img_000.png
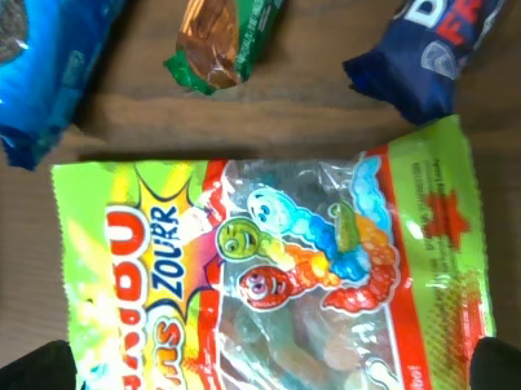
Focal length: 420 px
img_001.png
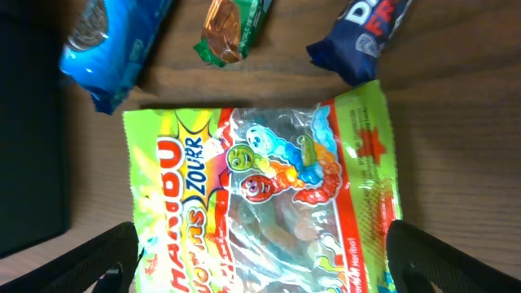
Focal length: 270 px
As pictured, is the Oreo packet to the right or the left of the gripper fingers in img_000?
left
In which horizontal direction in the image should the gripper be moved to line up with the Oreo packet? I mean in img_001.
left
